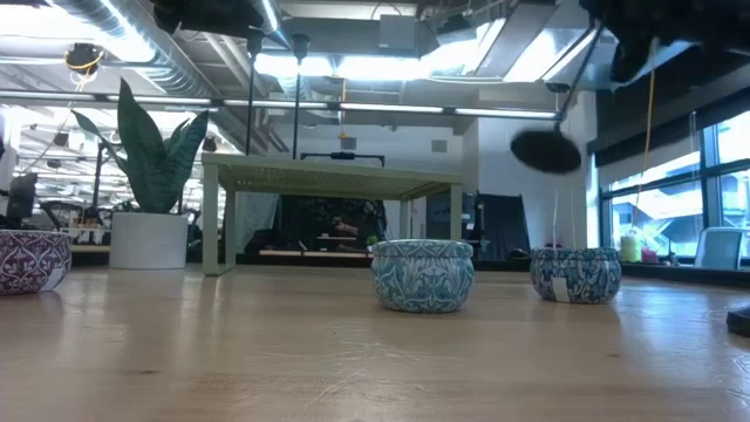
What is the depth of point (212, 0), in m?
0.380
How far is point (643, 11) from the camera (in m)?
0.432
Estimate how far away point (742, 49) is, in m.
0.392
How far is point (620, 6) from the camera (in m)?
0.429
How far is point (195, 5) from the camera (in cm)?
37.6
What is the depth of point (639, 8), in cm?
42.9
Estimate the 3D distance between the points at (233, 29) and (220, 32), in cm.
1.5
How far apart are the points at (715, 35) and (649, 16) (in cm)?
6.7
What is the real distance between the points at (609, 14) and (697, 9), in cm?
7.8
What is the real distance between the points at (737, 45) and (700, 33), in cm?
3.8
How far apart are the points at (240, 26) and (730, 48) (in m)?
0.534
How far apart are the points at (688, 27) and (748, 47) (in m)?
0.062
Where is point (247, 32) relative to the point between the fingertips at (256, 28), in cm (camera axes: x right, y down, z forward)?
-1.5, -0.3, 1.5
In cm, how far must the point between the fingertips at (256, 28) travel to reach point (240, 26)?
2.5
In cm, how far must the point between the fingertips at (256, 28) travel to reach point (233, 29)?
3.0
